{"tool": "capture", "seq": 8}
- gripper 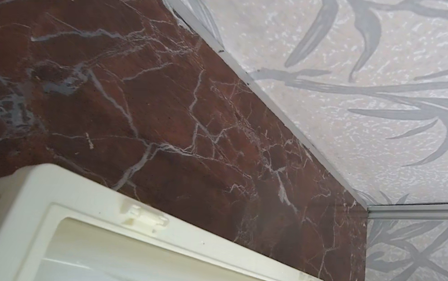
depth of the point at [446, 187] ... 24.8 inches.
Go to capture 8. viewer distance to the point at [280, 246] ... 17.3 inches.
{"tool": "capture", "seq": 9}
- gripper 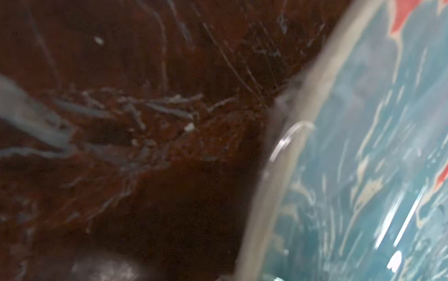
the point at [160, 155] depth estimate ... 3.6 inches.
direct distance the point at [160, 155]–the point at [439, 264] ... 4.6 inches.
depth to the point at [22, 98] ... 2.9 inches.
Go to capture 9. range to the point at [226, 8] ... 3.5 inches.
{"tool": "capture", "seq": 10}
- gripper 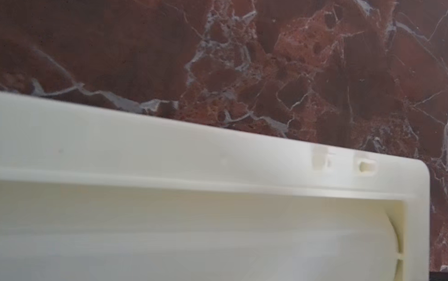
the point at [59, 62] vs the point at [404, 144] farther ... The point at [404, 144].
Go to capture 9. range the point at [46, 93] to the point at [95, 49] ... 0.5 inches.
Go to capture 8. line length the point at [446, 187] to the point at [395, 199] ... 5.9 inches.
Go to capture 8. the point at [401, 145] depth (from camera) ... 20.8 inches.
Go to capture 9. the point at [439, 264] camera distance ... 4.3 inches.
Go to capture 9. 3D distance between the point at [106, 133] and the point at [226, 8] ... 1.8 inches.
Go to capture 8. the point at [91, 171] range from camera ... 10.3 inches.
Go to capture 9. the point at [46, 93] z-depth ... 3.0 inches.
